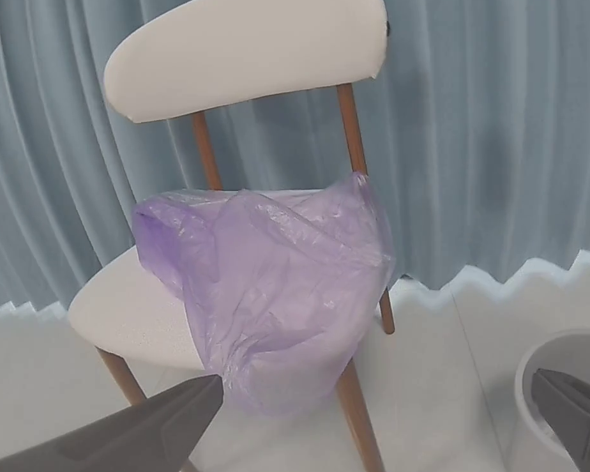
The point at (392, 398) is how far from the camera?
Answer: 64.6 centimetres.
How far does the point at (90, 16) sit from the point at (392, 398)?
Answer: 107.7 centimetres.
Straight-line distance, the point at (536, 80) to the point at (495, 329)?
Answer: 61.1 centimetres.
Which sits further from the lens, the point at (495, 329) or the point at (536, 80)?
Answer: The point at (495, 329).
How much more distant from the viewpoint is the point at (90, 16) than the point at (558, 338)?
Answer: 23.8 centimetres.
